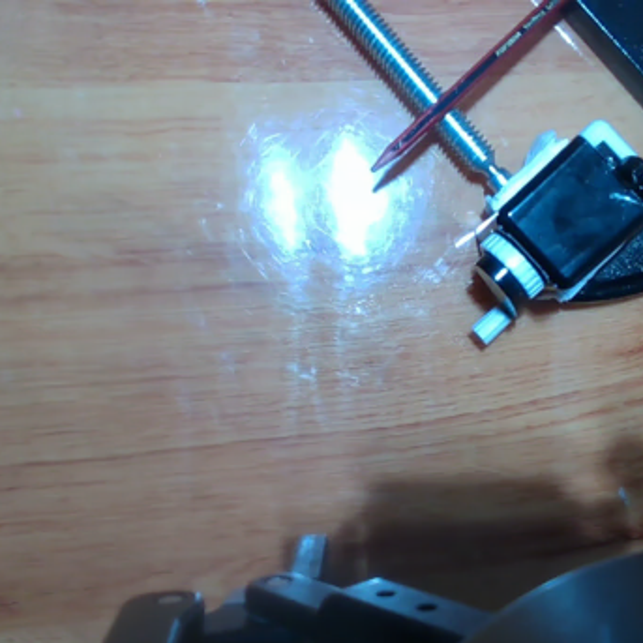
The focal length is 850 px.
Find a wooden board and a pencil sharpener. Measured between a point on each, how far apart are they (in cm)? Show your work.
Wooden board: at (141, 373), depth ≈ 42.9 cm
Pencil sharpener: at (585, 194), depth ≈ 34.2 cm
Difference in the image plane ≈ 21.5 cm
Depth difference = 42.9 - 34.2 = 8.7 cm
Straight-line distance = √(difference in the image plane² + depth difference²) = √(21.5² + 8.7²) = 23.2 cm
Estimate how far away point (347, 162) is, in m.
0.425
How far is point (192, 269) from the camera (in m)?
0.427
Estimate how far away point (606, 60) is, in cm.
41.9
